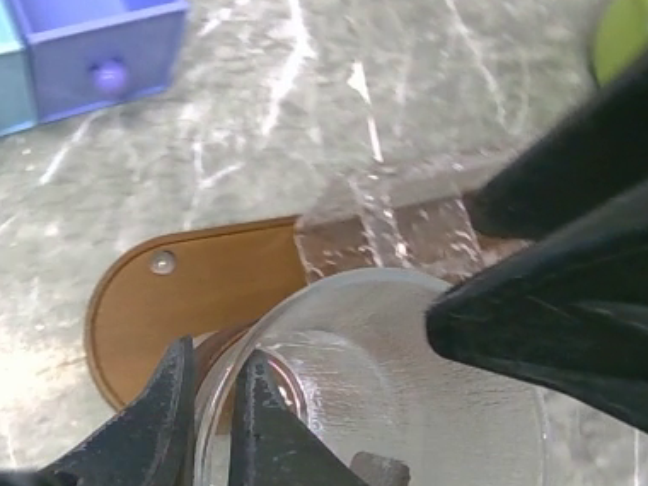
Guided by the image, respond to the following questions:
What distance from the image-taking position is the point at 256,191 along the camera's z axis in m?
0.375

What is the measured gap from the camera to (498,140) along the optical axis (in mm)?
440

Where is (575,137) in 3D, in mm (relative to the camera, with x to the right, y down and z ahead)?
(57, -24, 161)

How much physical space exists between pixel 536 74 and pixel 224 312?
27.8 cm

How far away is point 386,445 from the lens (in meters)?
0.187

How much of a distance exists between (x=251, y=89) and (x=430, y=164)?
0.490 ft

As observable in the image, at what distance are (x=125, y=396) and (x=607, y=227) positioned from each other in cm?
23.8

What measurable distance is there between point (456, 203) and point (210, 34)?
0.172 metres

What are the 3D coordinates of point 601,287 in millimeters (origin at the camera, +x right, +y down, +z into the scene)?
(48, 8, 120)

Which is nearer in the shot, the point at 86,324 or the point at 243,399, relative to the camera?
the point at 243,399

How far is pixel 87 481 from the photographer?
7.1cm

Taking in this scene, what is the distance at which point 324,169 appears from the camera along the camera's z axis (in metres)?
0.393

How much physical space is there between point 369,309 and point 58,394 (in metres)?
0.207

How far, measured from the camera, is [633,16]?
42.2cm

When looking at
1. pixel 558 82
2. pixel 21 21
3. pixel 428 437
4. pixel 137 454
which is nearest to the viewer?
pixel 137 454

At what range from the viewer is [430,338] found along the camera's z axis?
14.6 centimetres

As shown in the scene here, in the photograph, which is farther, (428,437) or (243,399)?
(428,437)

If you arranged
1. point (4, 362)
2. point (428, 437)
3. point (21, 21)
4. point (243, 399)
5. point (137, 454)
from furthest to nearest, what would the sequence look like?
point (4, 362)
point (21, 21)
point (428, 437)
point (243, 399)
point (137, 454)

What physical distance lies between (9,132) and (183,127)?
92 millimetres

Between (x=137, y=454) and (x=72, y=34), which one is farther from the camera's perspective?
(x=72, y=34)

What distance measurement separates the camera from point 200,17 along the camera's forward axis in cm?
39.5

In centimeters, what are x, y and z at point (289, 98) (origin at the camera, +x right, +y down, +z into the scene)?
(-2.1, -8.5, 39.9)

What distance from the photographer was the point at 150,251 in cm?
31.8
